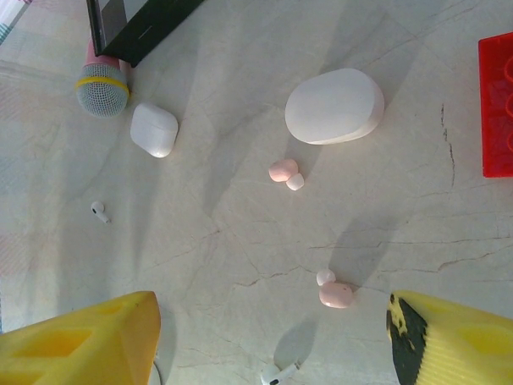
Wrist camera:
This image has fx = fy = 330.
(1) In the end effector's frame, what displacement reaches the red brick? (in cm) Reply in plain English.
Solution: To get to the red brick: 10.6cm right, 4.0cm up and 7.9cm forward.
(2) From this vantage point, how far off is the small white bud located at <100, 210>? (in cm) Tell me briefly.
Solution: It's 39.6cm away.
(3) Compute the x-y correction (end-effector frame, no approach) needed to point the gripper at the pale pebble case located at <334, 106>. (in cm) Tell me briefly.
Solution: 3.7cm right and 2.7cm up should do it.
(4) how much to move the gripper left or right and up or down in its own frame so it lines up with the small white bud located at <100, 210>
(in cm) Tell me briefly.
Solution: It's 20.2cm left and 13.1cm down in the gripper's frame.
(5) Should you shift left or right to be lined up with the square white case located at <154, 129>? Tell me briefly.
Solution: Left, judging by the image.
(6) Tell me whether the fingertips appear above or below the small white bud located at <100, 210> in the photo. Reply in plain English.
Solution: In the photo, the fingertips are below the small white bud located at <100, 210>.
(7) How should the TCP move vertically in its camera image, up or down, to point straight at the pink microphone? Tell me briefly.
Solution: The gripper should go up.
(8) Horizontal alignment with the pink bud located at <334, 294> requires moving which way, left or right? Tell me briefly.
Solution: Easy: right.
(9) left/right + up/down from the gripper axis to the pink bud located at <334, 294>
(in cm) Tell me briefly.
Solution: Shift 4.1cm right and 8.3cm down.
